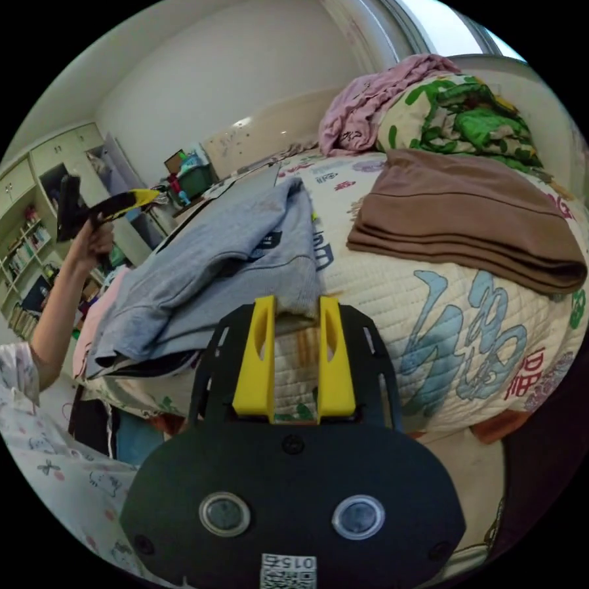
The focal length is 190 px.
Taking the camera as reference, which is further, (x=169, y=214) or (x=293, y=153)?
(x=169, y=214)

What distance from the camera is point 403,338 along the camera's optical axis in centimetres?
14.0

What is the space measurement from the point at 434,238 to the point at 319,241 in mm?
152

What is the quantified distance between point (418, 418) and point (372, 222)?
0.219 m

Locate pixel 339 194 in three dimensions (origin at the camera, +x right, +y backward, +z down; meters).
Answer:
(0.093, -0.353, -0.210)

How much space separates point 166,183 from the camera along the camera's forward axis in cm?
196.7

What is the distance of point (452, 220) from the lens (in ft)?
0.479

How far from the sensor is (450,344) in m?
0.121

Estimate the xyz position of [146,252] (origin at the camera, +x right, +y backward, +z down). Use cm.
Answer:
(-232.2, -235.4, -68.8)

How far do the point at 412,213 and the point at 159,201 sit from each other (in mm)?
2772

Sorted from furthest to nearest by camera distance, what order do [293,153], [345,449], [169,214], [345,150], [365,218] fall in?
[169,214], [293,153], [345,150], [365,218], [345,449]

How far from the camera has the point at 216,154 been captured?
1.887m

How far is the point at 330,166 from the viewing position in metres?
0.572

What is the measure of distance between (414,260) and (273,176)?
85.6 cm

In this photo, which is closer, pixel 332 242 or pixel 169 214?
pixel 332 242

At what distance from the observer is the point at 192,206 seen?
6.094 ft

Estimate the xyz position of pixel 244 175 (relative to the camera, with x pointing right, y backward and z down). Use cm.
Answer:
(-52.7, -169.9, -125.1)

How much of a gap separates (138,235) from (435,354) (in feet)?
11.237

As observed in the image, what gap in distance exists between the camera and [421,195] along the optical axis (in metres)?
0.186

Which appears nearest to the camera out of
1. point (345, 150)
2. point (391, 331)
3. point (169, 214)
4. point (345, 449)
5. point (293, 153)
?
point (345, 449)

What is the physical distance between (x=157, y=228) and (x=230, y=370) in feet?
9.945

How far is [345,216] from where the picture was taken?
285 millimetres

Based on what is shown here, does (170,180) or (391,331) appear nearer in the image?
(391,331)
